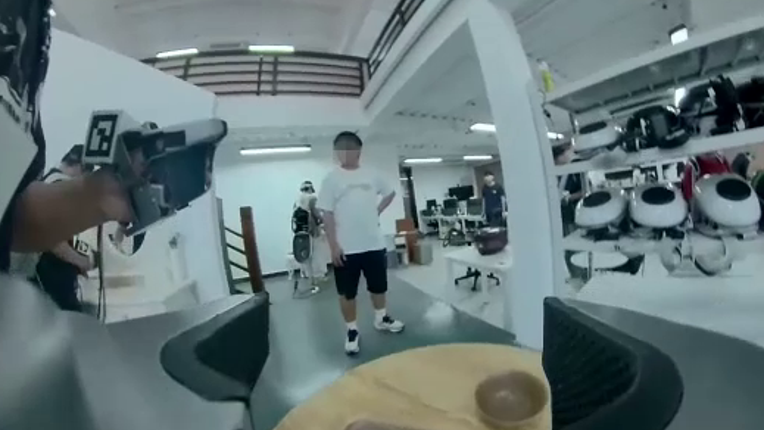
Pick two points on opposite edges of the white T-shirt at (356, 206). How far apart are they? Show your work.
Real span ≈ 63.9 cm
Endpoints: (356, 170), (356, 252)
Span in the image = 252 − 170 = 82 px
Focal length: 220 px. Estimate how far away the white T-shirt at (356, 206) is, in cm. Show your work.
Depth = focal length × real span / span in the image = 220 × 63.9 / 82 = 171.4 cm
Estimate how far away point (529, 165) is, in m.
1.229
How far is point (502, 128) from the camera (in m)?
1.332
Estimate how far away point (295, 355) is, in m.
1.501
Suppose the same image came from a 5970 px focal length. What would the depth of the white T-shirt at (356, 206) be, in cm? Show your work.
Depth = focal length × real span / span in the image = 5970 × 63.9 / 82 = 4652.2 cm
